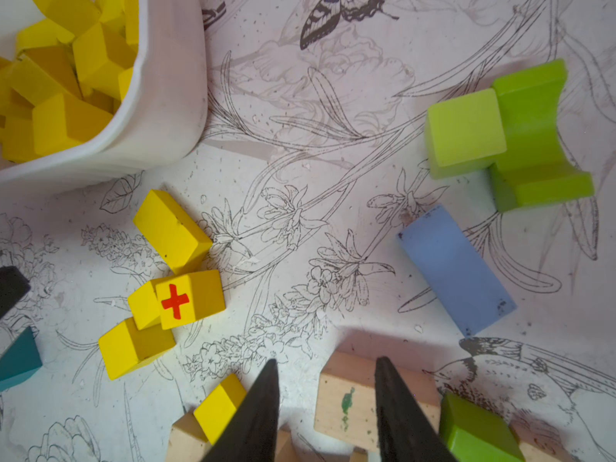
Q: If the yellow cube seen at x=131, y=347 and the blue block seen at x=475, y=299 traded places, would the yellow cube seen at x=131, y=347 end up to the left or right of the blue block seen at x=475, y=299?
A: right
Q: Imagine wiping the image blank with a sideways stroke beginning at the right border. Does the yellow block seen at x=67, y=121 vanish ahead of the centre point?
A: no
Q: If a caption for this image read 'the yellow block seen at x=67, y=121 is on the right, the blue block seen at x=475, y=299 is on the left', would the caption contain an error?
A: yes
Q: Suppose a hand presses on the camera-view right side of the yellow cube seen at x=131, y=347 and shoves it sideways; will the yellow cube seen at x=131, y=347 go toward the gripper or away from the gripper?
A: away from the gripper
